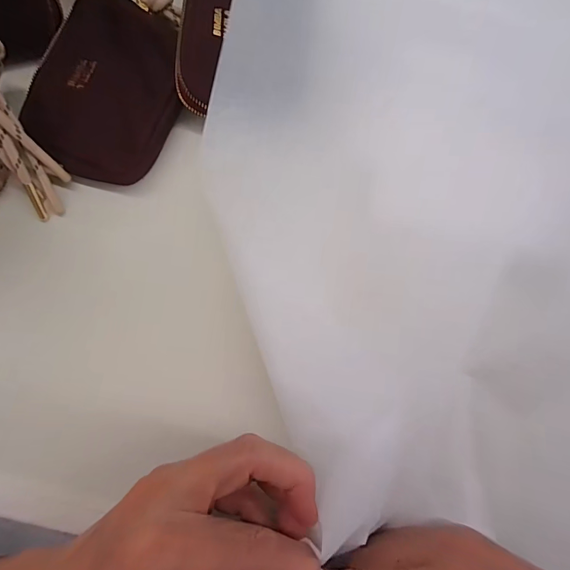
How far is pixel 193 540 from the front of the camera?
0.495ft

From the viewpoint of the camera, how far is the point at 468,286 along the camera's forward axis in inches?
9.40

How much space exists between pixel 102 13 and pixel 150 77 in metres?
0.056

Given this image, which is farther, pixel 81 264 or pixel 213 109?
pixel 81 264

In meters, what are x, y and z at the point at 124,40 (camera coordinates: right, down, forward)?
(-0.107, -0.163, 0.240)

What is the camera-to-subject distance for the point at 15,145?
21.0 centimetres

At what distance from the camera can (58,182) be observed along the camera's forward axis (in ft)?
0.755

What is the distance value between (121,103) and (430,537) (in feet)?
1.006

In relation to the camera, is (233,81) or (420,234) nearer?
(233,81)

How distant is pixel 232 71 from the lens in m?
0.215

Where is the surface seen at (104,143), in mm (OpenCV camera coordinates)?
(-113, -89, 230)

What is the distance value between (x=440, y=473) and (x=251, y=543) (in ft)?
0.413

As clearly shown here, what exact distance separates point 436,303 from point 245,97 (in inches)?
6.97

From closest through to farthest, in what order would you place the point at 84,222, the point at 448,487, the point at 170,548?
the point at 170,548 < the point at 448,487 < the point at 84,222

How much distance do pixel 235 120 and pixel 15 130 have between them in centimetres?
12.2

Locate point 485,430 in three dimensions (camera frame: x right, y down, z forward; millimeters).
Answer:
(127, 92, 233)

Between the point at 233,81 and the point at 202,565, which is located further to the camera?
the point at 233,81

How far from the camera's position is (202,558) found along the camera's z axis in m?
0.149

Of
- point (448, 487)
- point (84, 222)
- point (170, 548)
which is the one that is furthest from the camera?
point (84, 222)

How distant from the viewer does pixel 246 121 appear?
0.220 metres

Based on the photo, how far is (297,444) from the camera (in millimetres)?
206

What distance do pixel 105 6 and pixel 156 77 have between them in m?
0.061

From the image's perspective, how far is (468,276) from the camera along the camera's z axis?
0.789 ft
